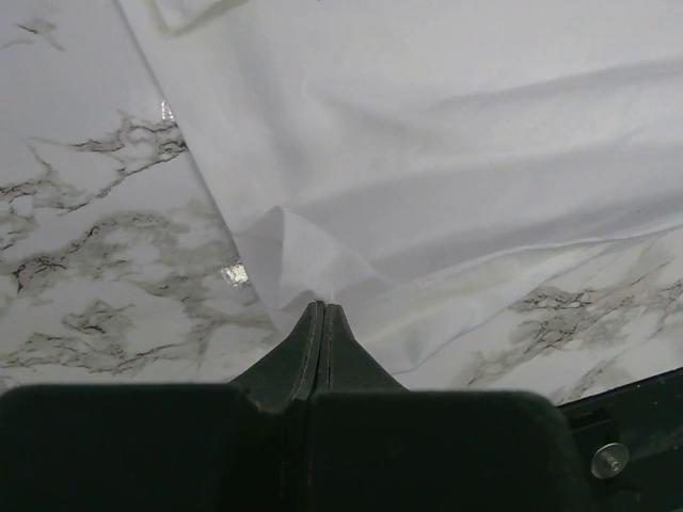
> the depth at the surface at x=361, y=51? A rough figure will do.
0.20 m
> the depth at the surface at x=252, y=143? A rough figure will do.
0.20 m
> the depth at the surface at x=472, y=115? A rough figure will do.
0.21 m
> the depth at the surface at x=558, y=127? A rough figure will do.
0.22 m
> the depth at the surface at x=388, y=194? A rough figure will do.
0.22 m
> the depth at the surface at x=104, y=252? A rough figure will do.
0.21 m
> the camera and the surface at x=128, y=230 more than 0.4 m apart? True or false?
False
> what is distance between the surface at x=558, y=127 and the surface at x=252, y=143
A rough figure will do.
0.16 m
